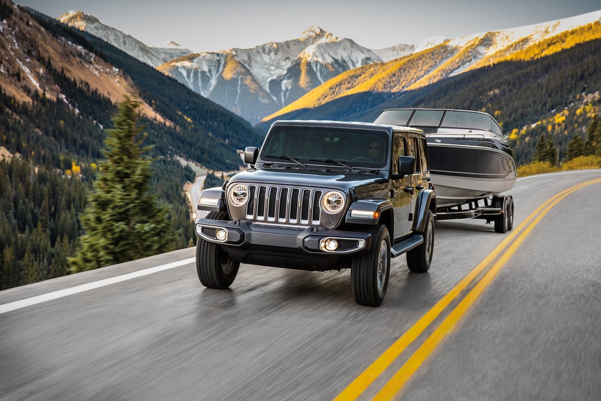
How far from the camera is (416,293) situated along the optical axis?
7011 millimetres

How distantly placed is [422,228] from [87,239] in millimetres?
6526

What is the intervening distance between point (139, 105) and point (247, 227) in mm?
7269

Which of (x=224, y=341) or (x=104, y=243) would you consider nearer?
(x=224, y=341)

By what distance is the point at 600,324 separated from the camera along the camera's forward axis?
5.82 meters

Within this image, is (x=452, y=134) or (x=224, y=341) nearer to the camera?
(x=224, y=341)

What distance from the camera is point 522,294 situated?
716 cm

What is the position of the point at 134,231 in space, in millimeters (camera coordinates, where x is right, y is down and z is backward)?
(-3165, 598, -11526)

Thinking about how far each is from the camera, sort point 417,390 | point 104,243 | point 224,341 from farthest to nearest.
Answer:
point 104,243
point 224,341
point 417,390

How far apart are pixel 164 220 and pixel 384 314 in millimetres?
7012

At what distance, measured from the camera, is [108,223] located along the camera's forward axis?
11294 millimetres

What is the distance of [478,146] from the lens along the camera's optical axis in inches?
473

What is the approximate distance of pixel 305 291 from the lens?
6.96 m

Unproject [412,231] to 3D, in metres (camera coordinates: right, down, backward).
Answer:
(1.44, 0.40, -7.80)

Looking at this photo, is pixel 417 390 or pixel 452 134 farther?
pixel 452 134

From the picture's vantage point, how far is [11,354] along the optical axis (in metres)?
4.48

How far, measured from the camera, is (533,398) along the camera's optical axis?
3.95 meters

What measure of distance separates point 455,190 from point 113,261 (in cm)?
668

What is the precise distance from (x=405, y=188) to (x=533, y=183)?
24700mm

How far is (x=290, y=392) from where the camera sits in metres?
3.95

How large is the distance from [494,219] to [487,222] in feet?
1.84

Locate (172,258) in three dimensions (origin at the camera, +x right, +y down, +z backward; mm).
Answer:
(-1850, 843, -8793)

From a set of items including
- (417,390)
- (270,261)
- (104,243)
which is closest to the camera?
(417,390)
